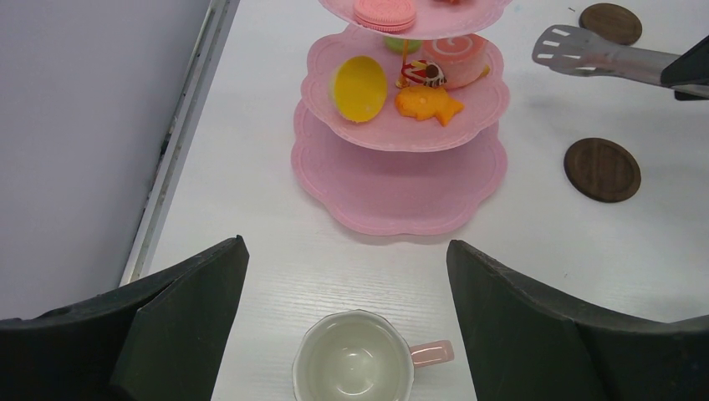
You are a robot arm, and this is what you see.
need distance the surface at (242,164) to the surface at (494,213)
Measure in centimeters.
30.9

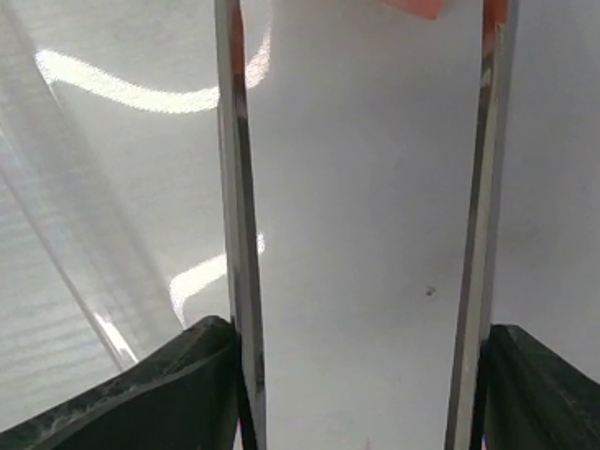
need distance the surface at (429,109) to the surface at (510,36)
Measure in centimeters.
3.4

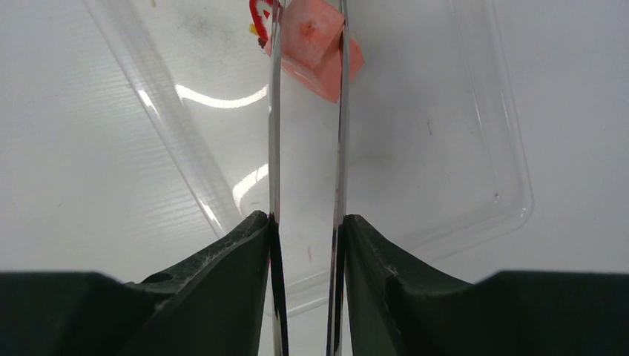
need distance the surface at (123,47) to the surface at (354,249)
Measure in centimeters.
21.7

